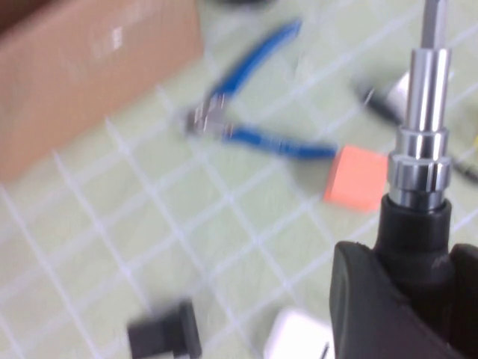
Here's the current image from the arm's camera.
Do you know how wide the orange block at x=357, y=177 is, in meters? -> 0.039 m wide.
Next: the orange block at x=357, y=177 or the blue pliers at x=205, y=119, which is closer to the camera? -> The orange block sits closer.
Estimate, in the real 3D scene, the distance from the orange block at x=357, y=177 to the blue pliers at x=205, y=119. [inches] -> Just about 5.4 in.
